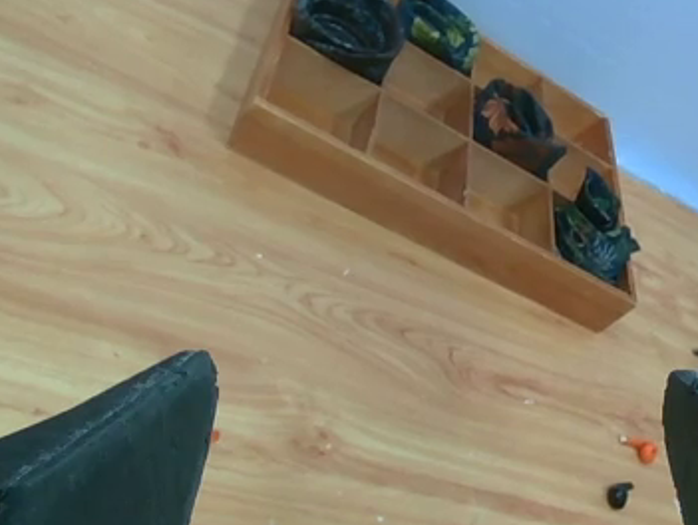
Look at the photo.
the spot at pixel (46, 245) z distance from camera: 45 centimetres
true distance the spot at pixel (695, 508) to the spot at pixel (46, 245): 40 centimetres
the spot at pixel (295, 450)/the spot at pixel (695, 508) closer to camera: the spot at pixel (695, 508)
depth at the spot at pixel (76, 160): 49 centimetres
lens-to-spot at pixel (36, 450) distance: 10 centimetres
depth of the spot at pixel (327, 68): 60 centimetres
